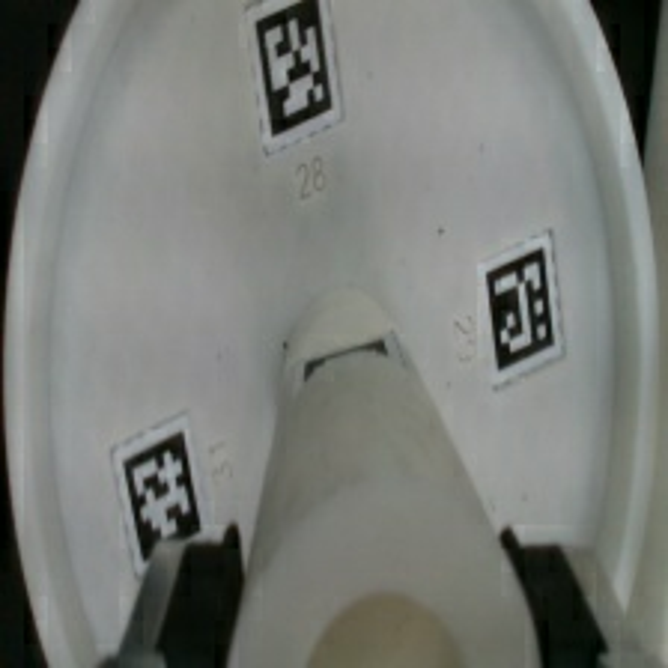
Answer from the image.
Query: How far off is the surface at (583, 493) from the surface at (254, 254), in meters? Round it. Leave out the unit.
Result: 0.12
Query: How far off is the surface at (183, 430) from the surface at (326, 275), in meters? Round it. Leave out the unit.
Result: 0.05
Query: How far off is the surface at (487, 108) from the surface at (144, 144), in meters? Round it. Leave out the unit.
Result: 0.11
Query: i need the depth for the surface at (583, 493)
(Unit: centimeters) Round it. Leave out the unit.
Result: 16
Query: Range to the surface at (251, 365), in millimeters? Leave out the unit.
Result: 151
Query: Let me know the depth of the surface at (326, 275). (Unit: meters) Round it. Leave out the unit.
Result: 0.15
